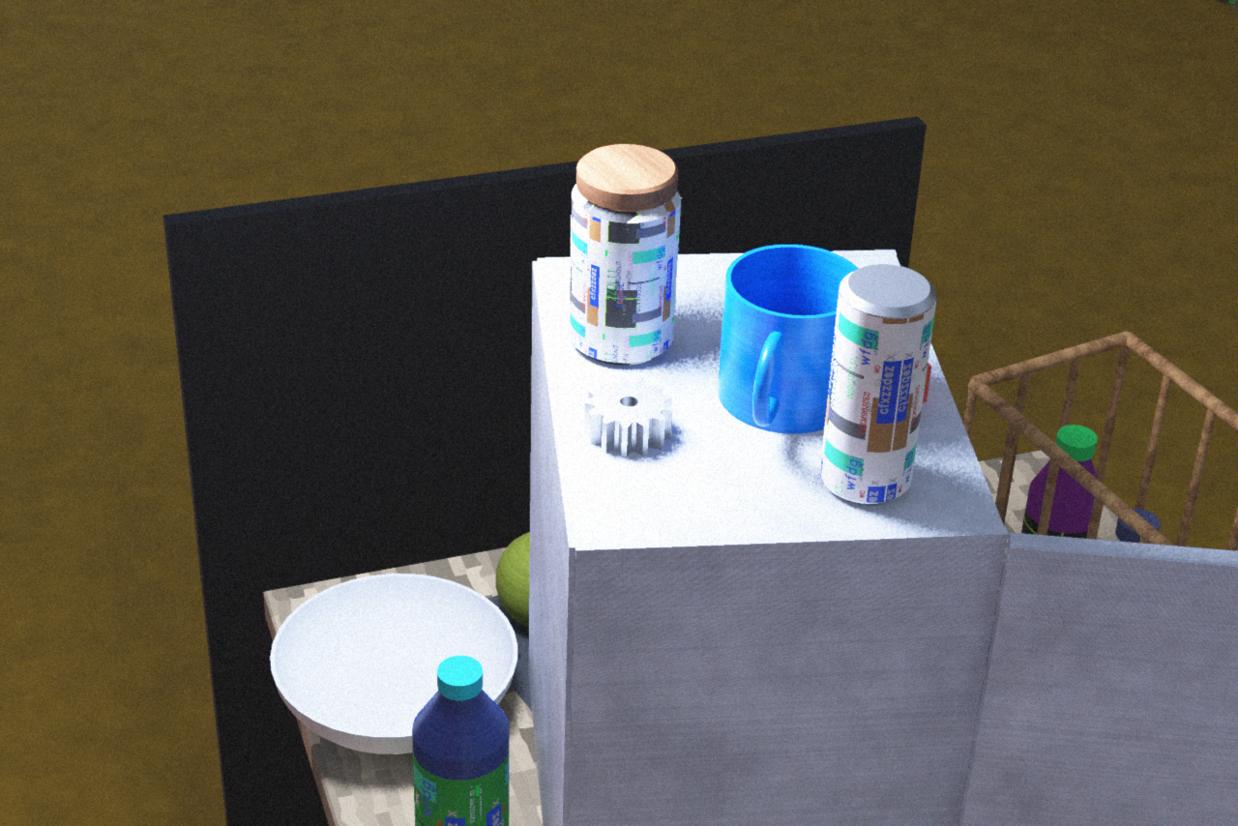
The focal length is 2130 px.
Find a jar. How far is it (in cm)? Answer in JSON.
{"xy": [624, 253], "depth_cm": 128.1}
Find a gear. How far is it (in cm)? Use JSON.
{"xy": [628, 416], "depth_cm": 125.2}
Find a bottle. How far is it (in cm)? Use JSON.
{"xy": [460, 752], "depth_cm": 140.2}
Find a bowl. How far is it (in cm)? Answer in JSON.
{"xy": [384, 655], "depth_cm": 165.3}
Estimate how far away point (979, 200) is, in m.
4.126
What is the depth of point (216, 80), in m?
4.444
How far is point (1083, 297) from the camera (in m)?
3.844
